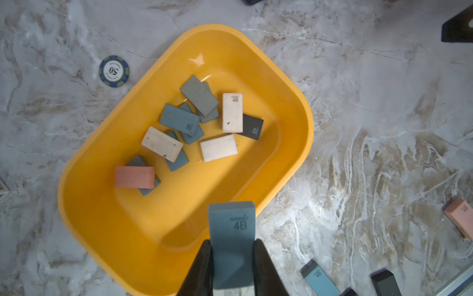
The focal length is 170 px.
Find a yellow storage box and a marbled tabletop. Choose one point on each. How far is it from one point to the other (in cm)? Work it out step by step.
Yellow storage box: pixel (89, 205), depth ~ 17.9 cm
Marbled tabletop: pixel (358, 128), depth ~ 22.3 cm
Difference across the image ~ 33.5 cm
Depth difference = 22.3 - 17.9 = 4.4 cm
Straight-line distance = sqrt(difference across the image**2 + depth difference**2) = sqrt(33.5**2 + 4.4**2) = 33.8 cm
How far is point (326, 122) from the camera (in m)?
0.224
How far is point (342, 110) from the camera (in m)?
0.224
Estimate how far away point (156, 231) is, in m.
0.218
